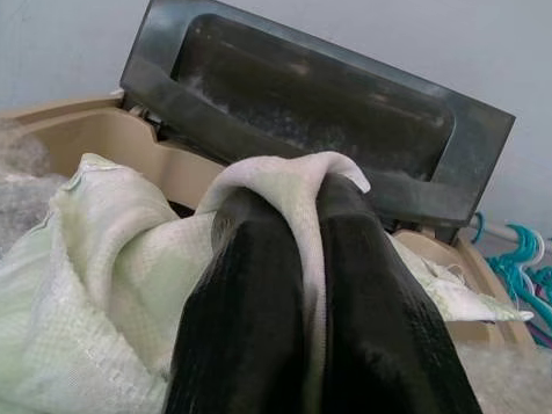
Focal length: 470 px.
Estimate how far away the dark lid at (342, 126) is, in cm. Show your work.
Actual size ≈ 44.8 cm
Edge pixels: (132, 50), (488, 179)
Size in pixels = √((488 − 132)² + (179 − 50)²) = 379 px
Depth = focal length × actual size / size in pixels = 470 × 44.8 / 379 = 55.6 cm
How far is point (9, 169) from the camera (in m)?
0.300
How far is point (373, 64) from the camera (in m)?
0.567
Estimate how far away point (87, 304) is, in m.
0.085
